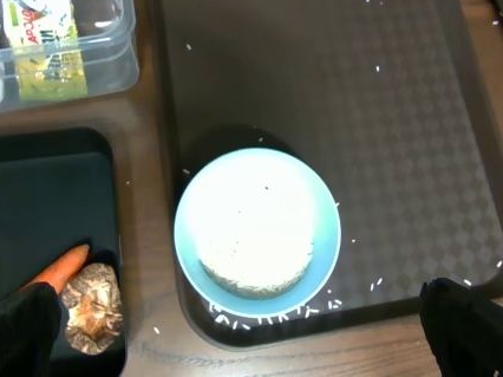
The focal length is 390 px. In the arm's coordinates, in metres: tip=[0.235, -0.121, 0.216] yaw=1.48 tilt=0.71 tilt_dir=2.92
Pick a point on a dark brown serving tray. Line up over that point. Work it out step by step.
Dark brown serving tray: pixel (318, 65)
Where the gripper would land: (210, 273)
Gap right in the image ~ 0.096 m
Gap up in the image ~ 0.187 m
Image right, in the arm's axes = (cos(yaw), sin(yaw)) = (cos(1.48), sin(1.48)) = (0.091, 0.996)
Image up, in the arm's axes = (-sin(yaw), cos(yaw)) = (-0.996, 0.091)
Move = gap right * image right + gap up * image up = 0.096 * (0.091, 0.996) + 0.187 * (-0.996, 0.091) = (-0.178, 0.113) m
Target = tip + move = (0.235, -0.121) + (-0.178, 0.113) = (0.057, -0.008) m
Distance to move = sqrt((-0.178)**2 + 0.113**2) = 0.211 m
Lined up before moving (within 0.02 m)? 0.211 >= 0.02, so no
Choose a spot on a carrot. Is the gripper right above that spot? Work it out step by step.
Carrot: pixel (66, 266)
Where the gripper would land: (210, 273)
Gap right in the image ~ -0.106 m
Gap up in the image ~ 0.004 m
Image right, in the arm's axes = (cos(yaw), sin(yaw)) = (cos(1.48), sin(1.48)) = (0.091, 0.996)
Image up, in the arm's axes = (-sin(yaw), cos(yaw)) = (-0.996, 0.091)
Move = gap right * image right + gap up * image up = -0.106 * (0.091, 0.996) + 0.004 * (-0.996, 0.091) = (-0.014, -0.105) m
Target = tip + move = (0.235, -0.121) + (-0.014, -0.105) = (0.221, -0.226) m
Distance to move = sqrt((-0.014)**2 + (-0.105)**2) = 0.106 m
Lined up (within 0.02 m)? 0.106 >= 0.02, so no
